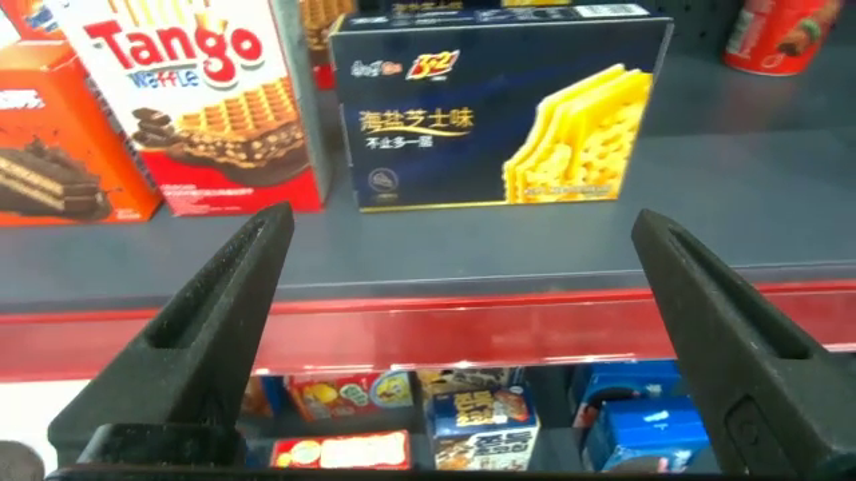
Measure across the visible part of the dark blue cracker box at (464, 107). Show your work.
Actual span ≈ 14.7 cm
Opposite edges: (342, 113), (646, 100)
Span in the image = √((646 - 342)² + (113 - 100)²) = 304 px
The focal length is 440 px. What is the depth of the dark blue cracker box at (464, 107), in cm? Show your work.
Distance from the camera = focal length · actual span / span in the image = 440 · 14.7 / 304 = 21.3 cm
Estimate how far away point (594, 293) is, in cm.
20.9
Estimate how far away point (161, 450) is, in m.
0.063
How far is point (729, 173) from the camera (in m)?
0.265
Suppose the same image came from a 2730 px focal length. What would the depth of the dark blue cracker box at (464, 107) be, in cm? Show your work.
Distance from the camera = focal length · actual span / span in the image = 2730 · 14.7 / 304 = 132.0 cm
